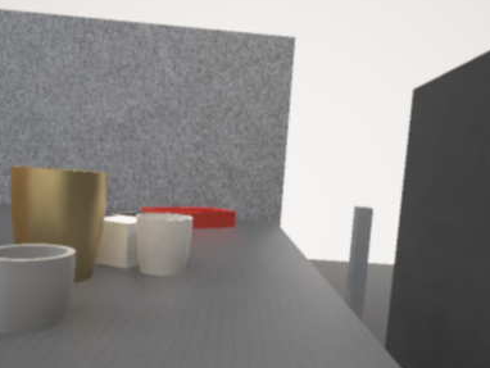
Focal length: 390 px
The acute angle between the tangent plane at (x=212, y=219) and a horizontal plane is 90 degrees.
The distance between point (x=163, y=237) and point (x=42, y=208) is 11.1cm.
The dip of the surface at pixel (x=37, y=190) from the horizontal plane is 89 degrees.
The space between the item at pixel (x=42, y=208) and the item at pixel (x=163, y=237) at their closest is 3.2cm.
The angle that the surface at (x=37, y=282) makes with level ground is 88 degrees.
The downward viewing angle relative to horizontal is 1 degree.
